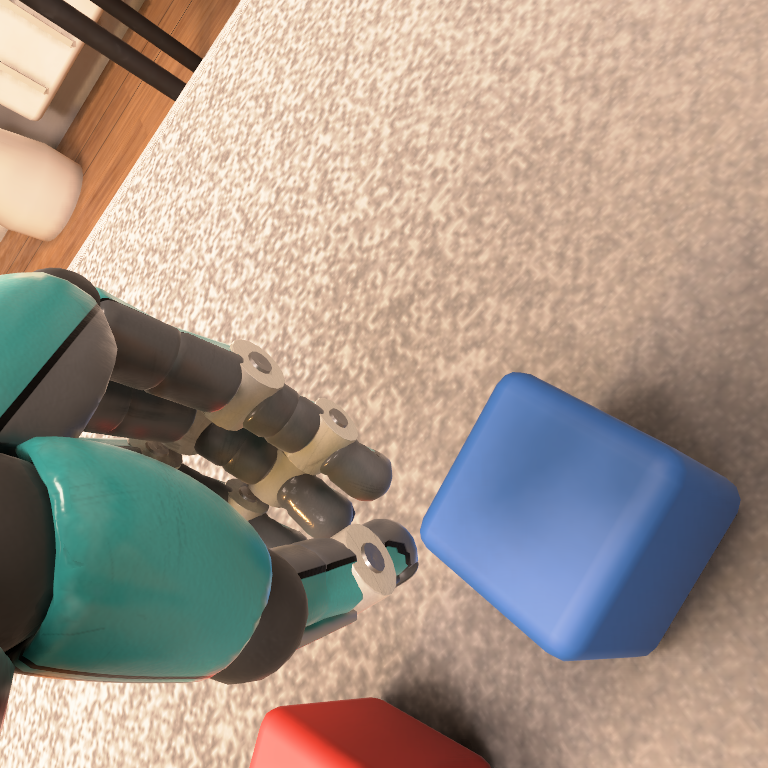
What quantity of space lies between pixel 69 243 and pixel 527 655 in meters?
2.236

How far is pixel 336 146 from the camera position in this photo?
12.51 inches

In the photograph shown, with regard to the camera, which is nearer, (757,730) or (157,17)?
(757,730)

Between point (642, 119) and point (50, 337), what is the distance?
20.0 centimetres

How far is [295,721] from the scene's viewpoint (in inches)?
7.09

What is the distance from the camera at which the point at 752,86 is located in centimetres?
19.3

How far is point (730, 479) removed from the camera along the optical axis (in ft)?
0.557

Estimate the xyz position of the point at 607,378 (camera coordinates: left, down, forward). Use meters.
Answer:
(-0.065, -0.002, 0.198)

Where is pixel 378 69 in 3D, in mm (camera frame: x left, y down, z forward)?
(3, -144, 312)

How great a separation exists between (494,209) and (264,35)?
232mm

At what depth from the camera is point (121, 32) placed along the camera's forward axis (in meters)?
2.291

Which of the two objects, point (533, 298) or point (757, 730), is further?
point (533, 298)

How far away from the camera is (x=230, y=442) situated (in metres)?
0.115

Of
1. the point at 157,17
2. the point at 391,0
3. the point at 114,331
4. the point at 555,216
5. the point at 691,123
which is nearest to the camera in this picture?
the point at 114,331

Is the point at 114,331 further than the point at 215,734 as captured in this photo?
No

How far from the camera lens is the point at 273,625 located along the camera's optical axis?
7.1cm

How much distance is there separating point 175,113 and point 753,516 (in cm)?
42.2

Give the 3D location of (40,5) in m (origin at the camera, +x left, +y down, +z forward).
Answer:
(0.608, -0.670, 1.205)

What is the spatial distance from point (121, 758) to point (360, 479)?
0.867 ft

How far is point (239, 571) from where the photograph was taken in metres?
0.066

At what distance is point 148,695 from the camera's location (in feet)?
0.985

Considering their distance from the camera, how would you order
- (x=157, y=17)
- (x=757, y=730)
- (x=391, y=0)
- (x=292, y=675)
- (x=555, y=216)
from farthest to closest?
(x=157, y=17) → (x=391, y=0) → (x=292, y=675) → (x=555, y=216) → (x=757, y=730)

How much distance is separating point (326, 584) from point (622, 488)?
0.074m
